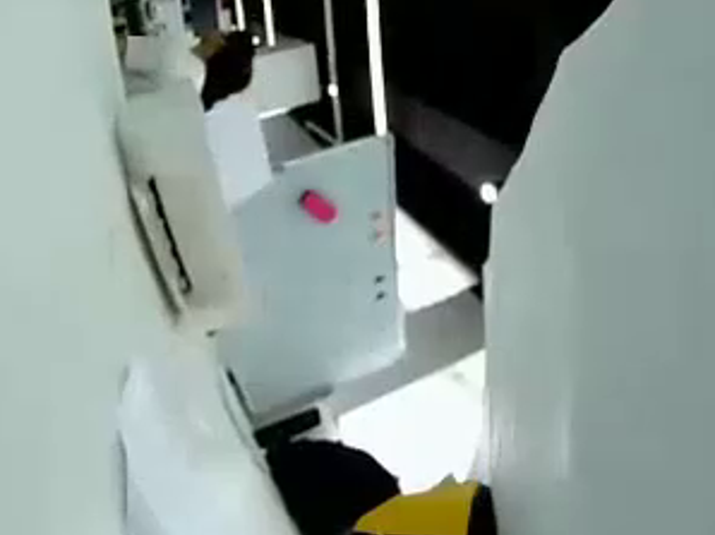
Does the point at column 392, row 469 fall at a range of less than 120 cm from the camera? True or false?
False.
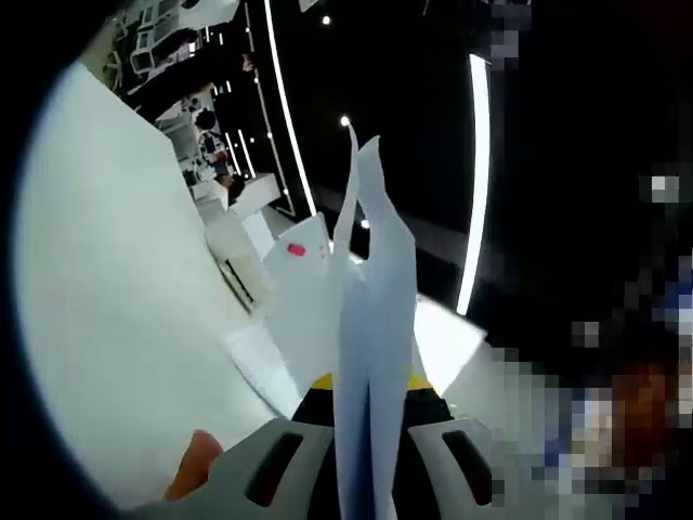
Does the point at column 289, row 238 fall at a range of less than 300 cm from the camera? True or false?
True.
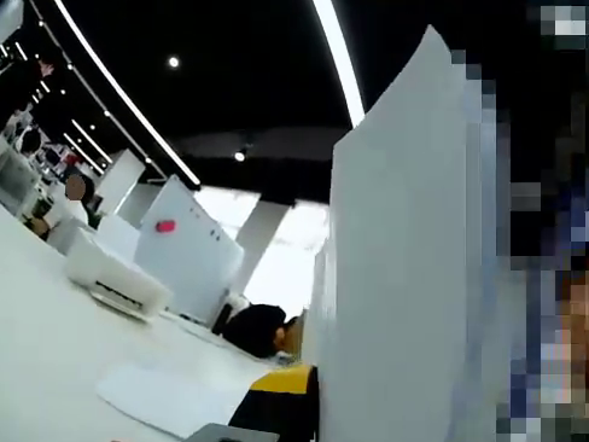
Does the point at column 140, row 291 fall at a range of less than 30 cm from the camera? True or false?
False.
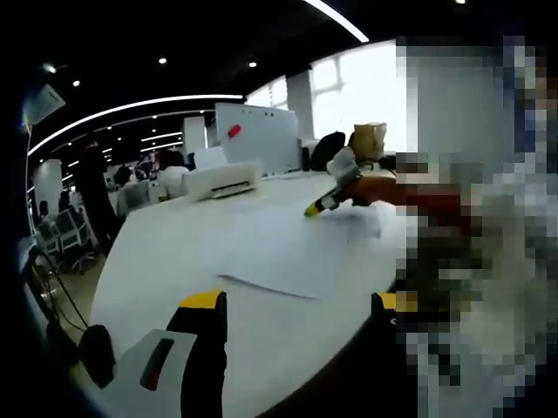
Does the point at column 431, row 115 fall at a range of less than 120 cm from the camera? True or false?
False.
